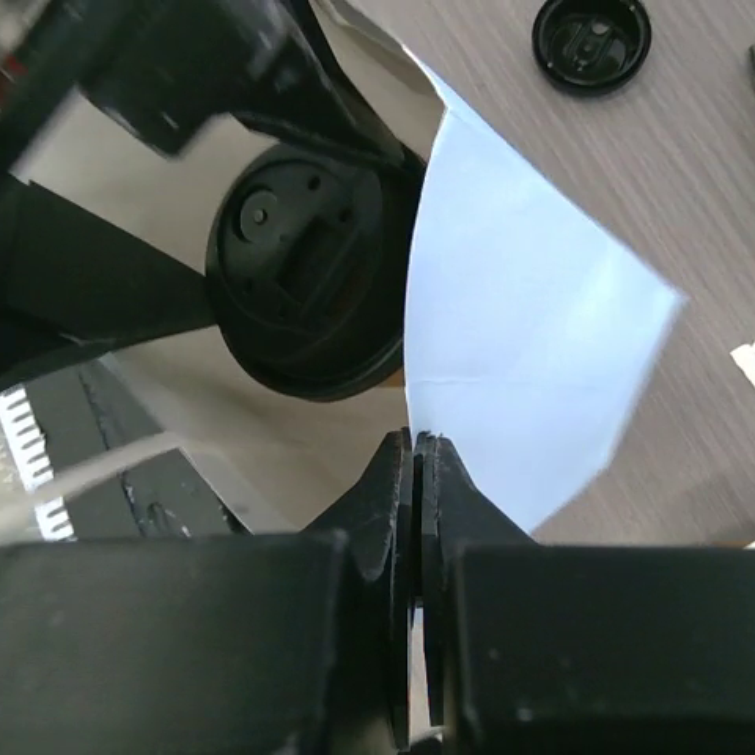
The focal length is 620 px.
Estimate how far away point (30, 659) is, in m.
0.03
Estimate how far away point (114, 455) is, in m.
0.45
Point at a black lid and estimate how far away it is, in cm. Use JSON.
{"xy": [590, 43], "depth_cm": 48.0}
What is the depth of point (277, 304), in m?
0.18
